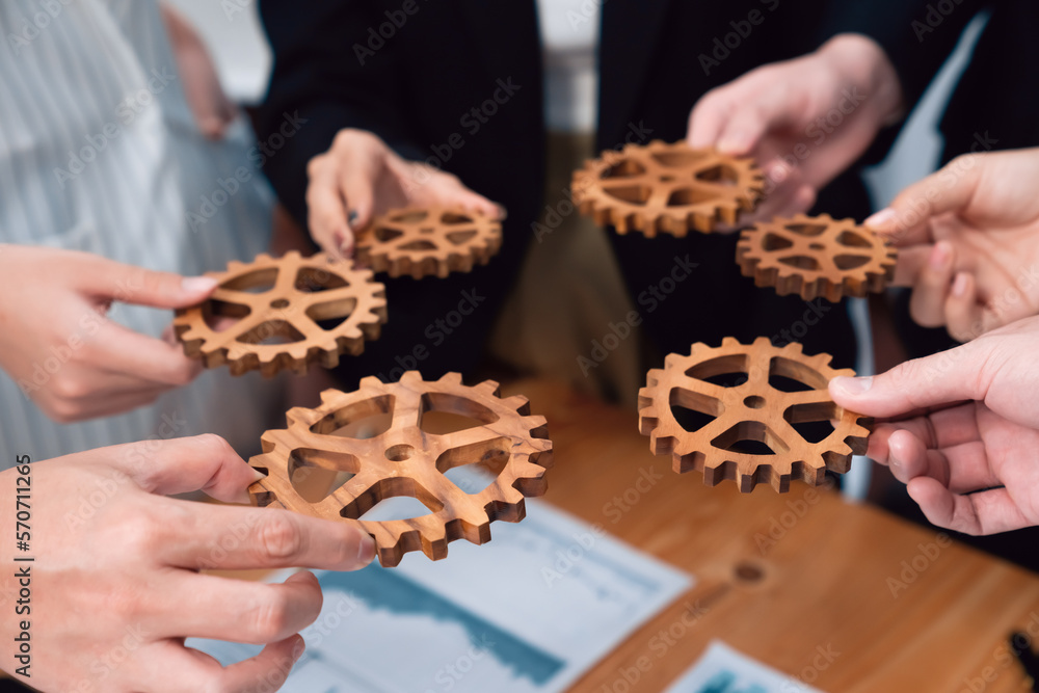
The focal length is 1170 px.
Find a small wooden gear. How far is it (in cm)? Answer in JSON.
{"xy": [409, 460], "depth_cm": 37.4}
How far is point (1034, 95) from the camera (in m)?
0.557
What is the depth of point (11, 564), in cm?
32.9
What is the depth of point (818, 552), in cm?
49.1
